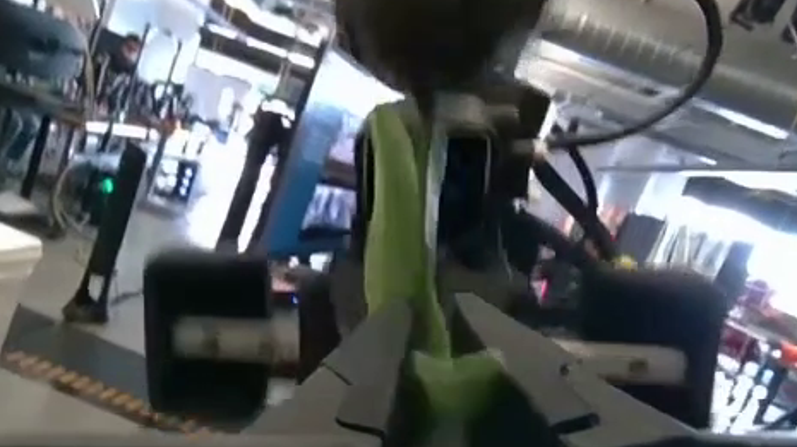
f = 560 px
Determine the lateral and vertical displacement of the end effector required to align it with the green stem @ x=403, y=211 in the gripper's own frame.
0.6 cm left, 2.5 cm up

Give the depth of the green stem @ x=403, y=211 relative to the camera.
9.8 cm

